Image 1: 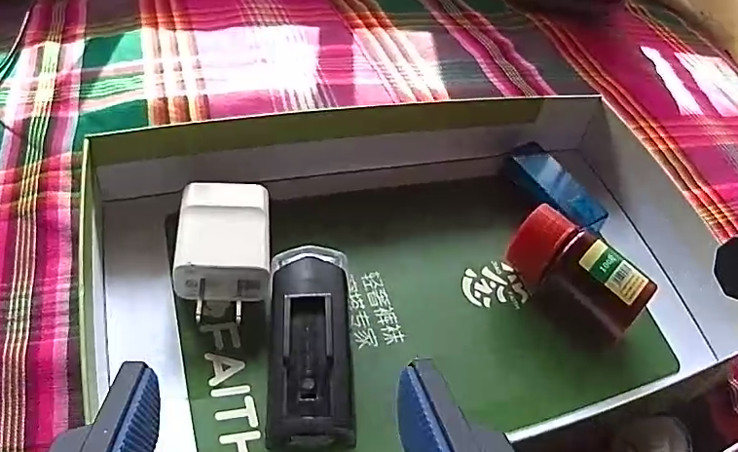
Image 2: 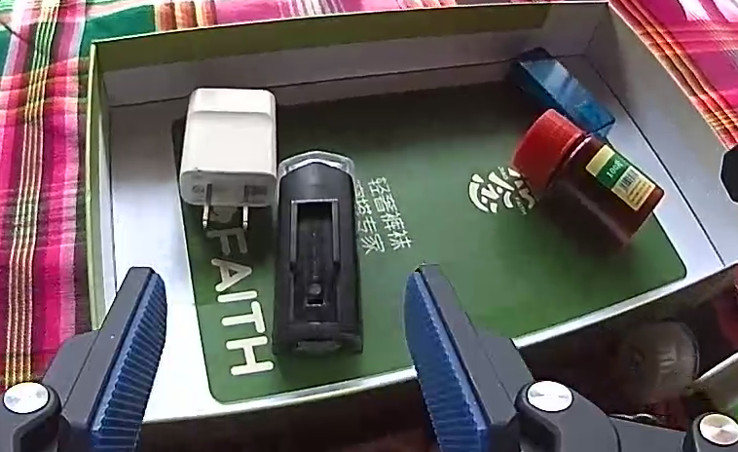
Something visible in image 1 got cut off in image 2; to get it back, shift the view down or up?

Up

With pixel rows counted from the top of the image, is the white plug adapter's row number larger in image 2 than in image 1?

No

